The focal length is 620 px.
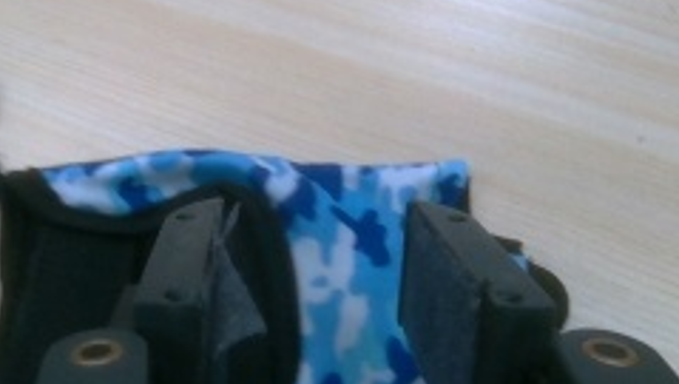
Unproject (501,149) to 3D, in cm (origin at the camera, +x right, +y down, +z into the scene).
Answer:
(4.2, -1.1, 17.0)

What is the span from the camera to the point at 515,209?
0.161 m

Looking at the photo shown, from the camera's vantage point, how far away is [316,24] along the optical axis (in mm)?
191

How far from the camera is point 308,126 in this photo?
0.172 metres

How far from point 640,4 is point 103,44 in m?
0.163

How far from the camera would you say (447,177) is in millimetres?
154

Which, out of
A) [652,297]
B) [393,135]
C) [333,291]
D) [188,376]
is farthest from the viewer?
[393,135]

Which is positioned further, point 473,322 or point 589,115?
point 589,115

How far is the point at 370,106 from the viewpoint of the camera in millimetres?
176

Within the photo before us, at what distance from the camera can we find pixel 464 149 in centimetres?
16.9

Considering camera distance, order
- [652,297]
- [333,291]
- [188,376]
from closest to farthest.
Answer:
[188,376] → [333,291] → [652,297]

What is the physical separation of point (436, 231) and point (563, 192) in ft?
0.276

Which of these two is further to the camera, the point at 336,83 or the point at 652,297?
the point at 336,83

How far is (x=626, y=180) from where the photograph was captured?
0.544 ft

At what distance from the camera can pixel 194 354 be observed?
6.9 cm

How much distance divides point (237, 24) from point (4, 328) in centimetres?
11.2

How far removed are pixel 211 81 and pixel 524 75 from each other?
0.089 m

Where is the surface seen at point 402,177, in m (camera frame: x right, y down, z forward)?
(0.014, -0.003, 0.147)

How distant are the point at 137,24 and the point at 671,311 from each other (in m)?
0.165

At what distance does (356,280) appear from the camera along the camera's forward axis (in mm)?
130

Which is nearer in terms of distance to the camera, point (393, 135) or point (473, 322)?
point (473, 322)

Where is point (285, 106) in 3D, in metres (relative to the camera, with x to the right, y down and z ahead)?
(-0.016, -0.024, 0.175)

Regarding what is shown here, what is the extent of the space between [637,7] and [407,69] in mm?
72
